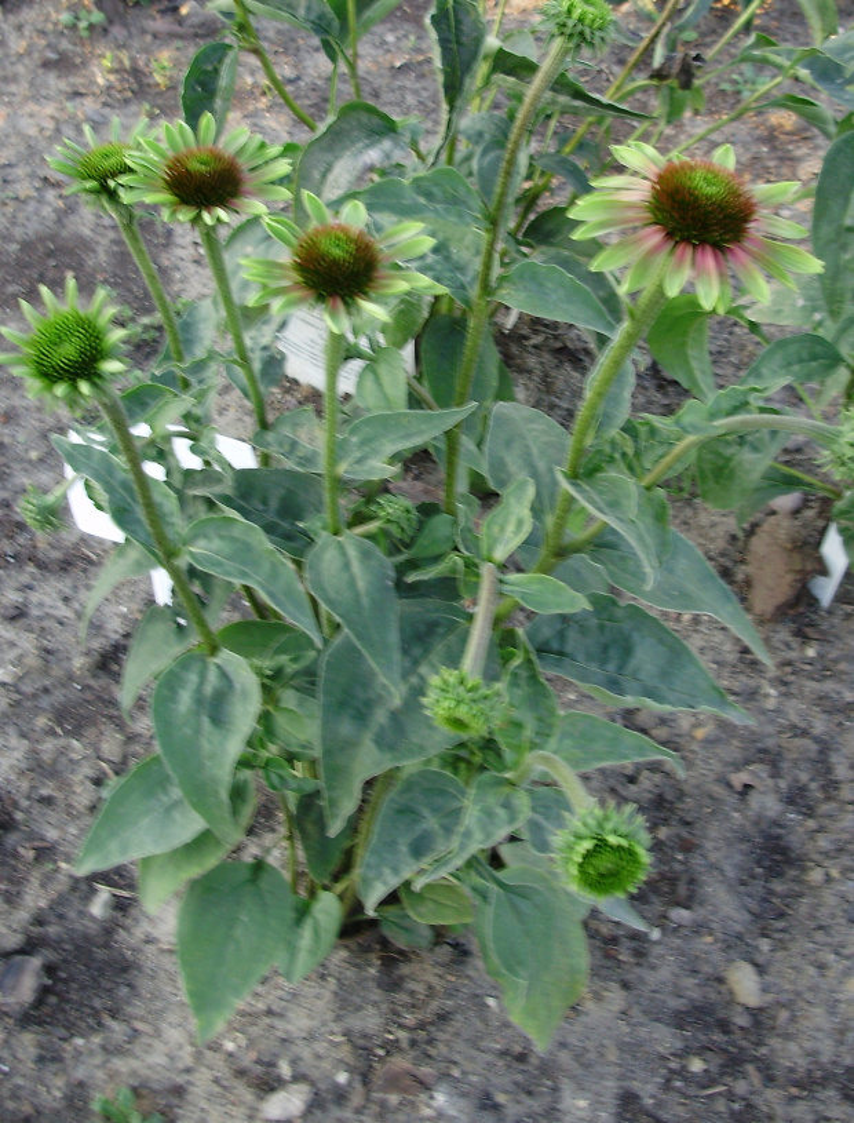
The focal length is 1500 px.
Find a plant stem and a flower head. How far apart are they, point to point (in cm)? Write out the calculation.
Plant stem: at (491, 254), depth ≈ 61.7 cm
Flower head: at (693, 225), depth ≈ 52.4 cm
Gap in the image plane ≈ 6.7 cm
Depth gap = 61.7 − 52.4 = 9.3 cm
Distance = √(gap in the image plane² + depth gap²) = √(6.7² + 9.3²) = 11.5 cm
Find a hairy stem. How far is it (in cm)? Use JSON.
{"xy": [153, 514], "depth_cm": 57.4}
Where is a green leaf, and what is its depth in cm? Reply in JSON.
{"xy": [378, 711], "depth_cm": 61.4}
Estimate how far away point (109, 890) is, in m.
0.800
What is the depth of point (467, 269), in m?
0.635
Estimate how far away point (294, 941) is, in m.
0.697
